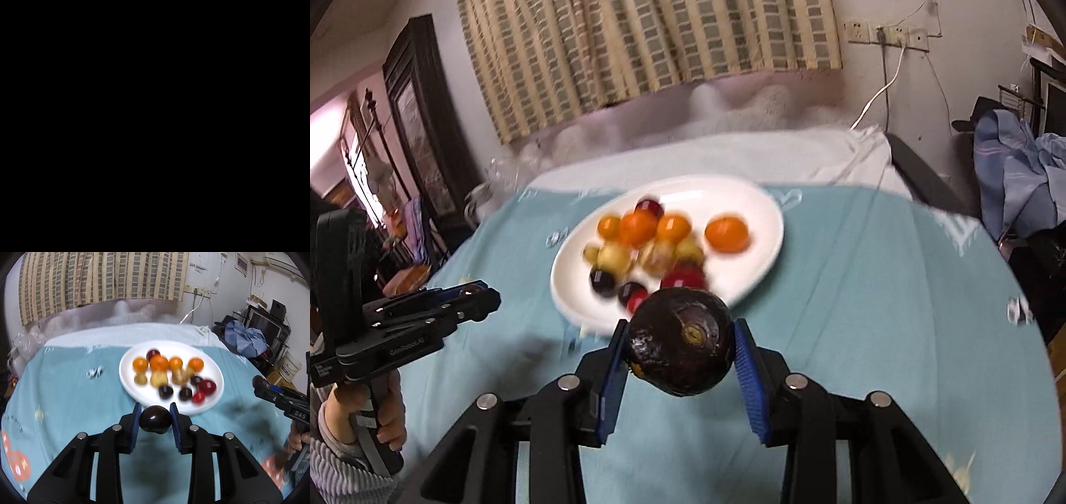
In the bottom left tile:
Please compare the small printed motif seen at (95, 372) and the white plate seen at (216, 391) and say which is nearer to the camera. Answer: The white plate.
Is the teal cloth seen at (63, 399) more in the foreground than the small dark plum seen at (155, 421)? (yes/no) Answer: No.
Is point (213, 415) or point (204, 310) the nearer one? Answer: Point (213, 415).
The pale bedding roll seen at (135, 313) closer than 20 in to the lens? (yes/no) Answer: No.
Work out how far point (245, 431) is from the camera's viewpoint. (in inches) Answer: 7.2 in.
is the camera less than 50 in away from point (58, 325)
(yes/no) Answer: Yes.
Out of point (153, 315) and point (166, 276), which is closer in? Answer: Point (166, 276).
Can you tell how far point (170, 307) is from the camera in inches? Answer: 37.5 in.
